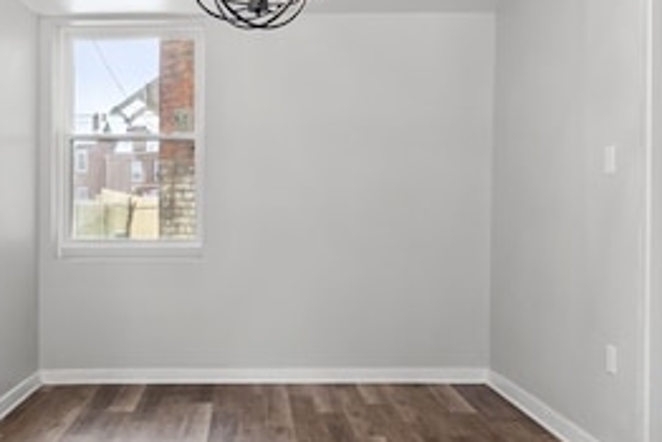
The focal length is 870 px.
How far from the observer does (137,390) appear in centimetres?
525

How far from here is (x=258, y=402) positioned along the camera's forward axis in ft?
16.2

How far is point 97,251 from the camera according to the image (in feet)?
17.9

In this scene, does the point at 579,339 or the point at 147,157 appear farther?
the point at 147,157

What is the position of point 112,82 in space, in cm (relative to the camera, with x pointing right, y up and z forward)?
(-141, 89, 554)

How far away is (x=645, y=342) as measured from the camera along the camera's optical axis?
347 centimetres

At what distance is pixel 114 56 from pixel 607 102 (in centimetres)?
315

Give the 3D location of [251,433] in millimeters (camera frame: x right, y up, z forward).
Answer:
(-392, -1035, 4237)

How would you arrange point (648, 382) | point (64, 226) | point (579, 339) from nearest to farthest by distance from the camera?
1. point (648, 382)
2. point (579, 339)
3. point (64, 226)

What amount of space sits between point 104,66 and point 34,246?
4.03 ft

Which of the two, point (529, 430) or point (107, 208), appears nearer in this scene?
point (529, 430)

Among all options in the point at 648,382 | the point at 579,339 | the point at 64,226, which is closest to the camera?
the point at 648,382

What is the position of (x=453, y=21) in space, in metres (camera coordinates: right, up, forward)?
(0.77, 1.26, 5.55)

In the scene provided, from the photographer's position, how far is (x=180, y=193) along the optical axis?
556cm

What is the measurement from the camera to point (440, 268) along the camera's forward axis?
560 centimetres

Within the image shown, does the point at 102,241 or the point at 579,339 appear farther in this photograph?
the point at 102,241

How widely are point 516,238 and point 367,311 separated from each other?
1.08 metres

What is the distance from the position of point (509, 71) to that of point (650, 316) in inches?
86.6

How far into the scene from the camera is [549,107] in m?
4.55

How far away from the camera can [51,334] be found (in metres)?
5.43

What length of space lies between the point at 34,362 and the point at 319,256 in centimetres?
189

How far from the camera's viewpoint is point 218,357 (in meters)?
5.53

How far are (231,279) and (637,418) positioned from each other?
2765mm
